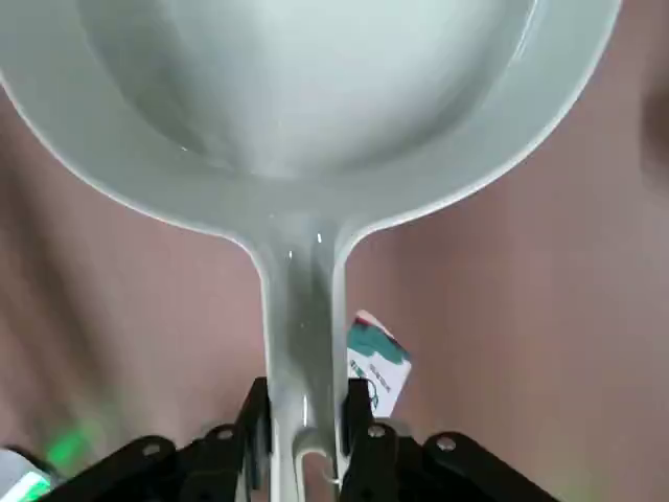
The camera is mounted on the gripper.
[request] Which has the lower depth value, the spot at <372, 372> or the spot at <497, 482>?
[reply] The spot at <497, 482>
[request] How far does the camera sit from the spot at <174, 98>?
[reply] 0.179 m
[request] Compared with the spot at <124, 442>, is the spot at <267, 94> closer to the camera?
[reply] Yes
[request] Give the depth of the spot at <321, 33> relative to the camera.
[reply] 0.175 m
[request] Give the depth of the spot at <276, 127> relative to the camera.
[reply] 0.181 m
